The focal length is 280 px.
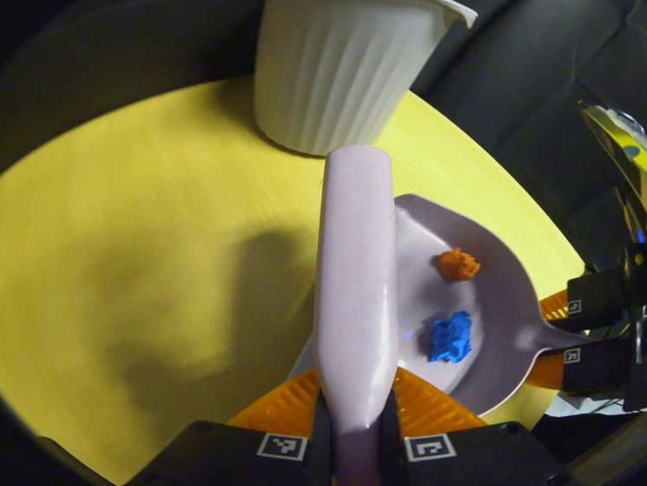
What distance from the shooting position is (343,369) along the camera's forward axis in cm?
9.6

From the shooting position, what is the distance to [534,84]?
0.321m

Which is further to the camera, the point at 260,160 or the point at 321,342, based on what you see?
the point at 260,160

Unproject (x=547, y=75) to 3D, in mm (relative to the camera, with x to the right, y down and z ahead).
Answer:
(399, -356, 289)

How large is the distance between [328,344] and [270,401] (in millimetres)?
40

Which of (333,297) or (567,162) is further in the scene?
(567,162)

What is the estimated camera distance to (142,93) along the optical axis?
0.914 ft

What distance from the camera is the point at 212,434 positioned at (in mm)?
66

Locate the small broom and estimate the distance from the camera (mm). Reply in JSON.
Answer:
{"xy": [355, 270], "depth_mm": 112}

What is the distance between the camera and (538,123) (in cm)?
39.9

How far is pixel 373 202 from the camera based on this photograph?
126mm

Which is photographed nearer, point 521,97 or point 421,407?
point 421,407

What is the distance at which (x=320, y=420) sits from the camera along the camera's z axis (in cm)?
8.6

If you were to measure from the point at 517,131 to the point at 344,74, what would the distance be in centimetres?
46.5

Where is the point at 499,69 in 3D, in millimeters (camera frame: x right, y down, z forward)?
(299, -350, 323)

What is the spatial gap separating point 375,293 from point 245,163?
0.816 feet

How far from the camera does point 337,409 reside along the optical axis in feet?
0.301
